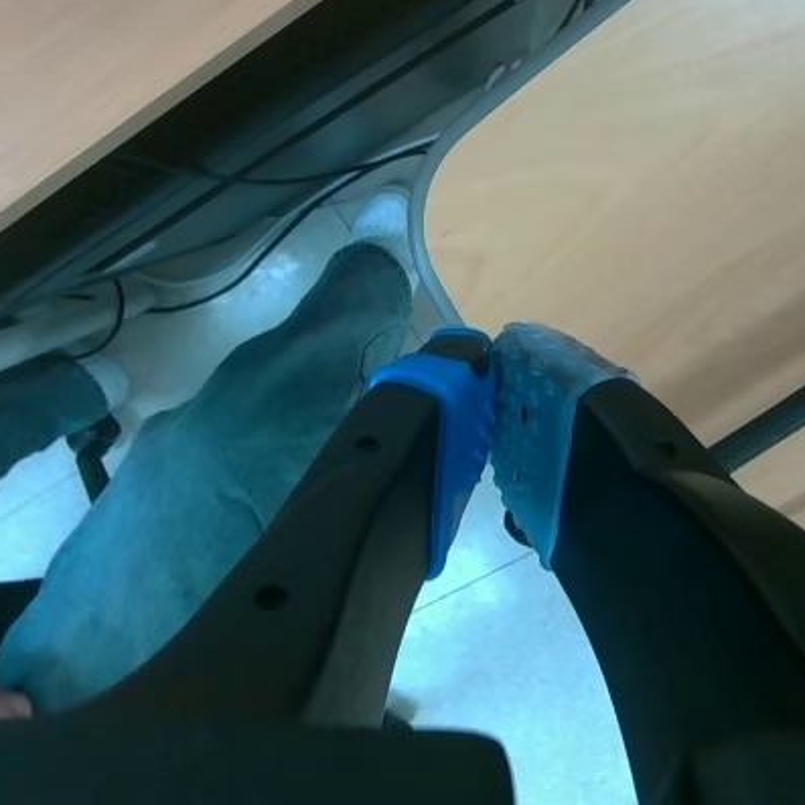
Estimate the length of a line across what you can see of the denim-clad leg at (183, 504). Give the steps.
Real span ≈ 60.0 cm
Endpoints: (34, 703), (376, 250)
Span in the image = √((376 − 34)² + (703 − 250)²) = 568 px
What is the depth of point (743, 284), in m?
0.343
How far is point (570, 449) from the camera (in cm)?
10.5
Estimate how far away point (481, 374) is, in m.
0.117
